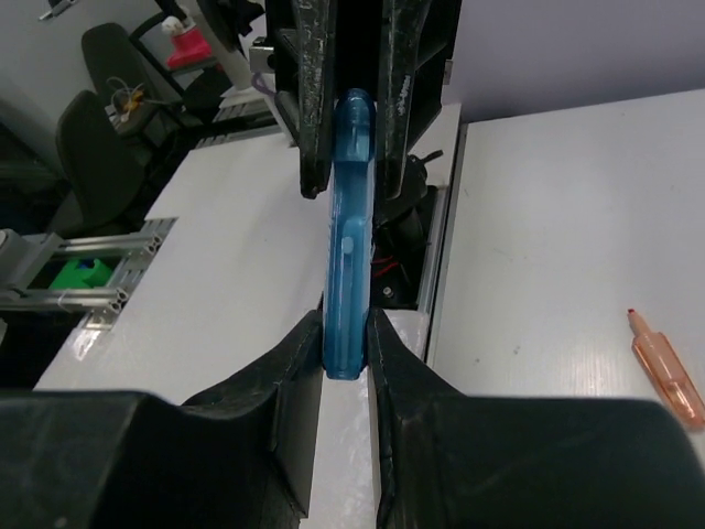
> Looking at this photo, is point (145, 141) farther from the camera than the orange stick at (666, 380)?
Yep
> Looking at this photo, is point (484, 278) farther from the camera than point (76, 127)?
Nope
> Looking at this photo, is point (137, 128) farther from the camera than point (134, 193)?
Yep
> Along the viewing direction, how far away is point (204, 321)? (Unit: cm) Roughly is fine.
62 cm
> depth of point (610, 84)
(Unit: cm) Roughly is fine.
63 cm
